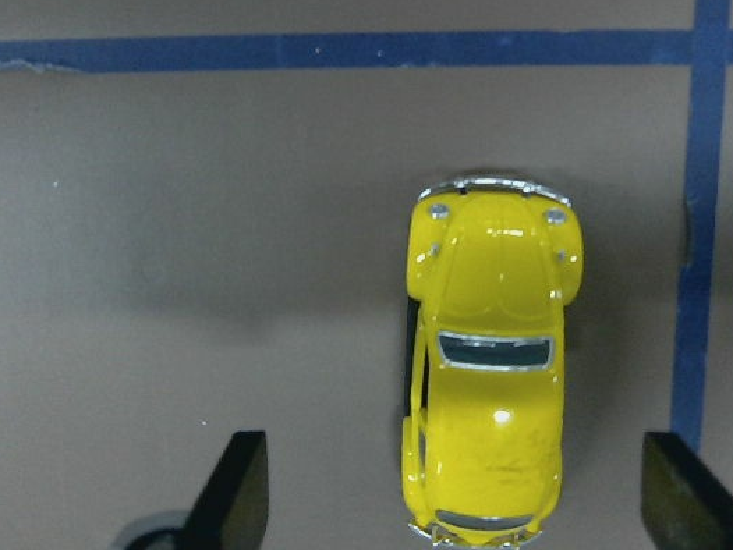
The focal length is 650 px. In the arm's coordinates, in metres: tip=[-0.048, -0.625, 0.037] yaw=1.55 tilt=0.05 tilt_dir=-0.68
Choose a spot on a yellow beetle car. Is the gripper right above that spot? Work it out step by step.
Yellow beetle car: pixel (494, 369)
Spot straight below the gripper: (449, 432)
Error right in the image ~ 0.012 m
Error up in the image ~ 0.017 m
Image right, in the arm's axes = (cos(yaw), sin(yaw)) = (cos(1.55), sin(1.55)) = (0.021, 1.000)
Image up, in the arm's axes = (-sin(yaw), cos(yaw)) = (-1.000, 0.021)
Move = error right * image right + error up * image up = 0.012 * (0.021, 1.000) + 0.017 * (-1.000, 0.021) = (-0.017, 0.012) m
Goal = tip + move = (-0.048, -0.625) + (-0.017, 0.012) = (-0.065, -0.613) m
Length of the move = sqrt((-0.017)**2 + 0.012**2) = 0.021 m
Lined up (within 0.02 m)? 0.021 >= 0.02, so no
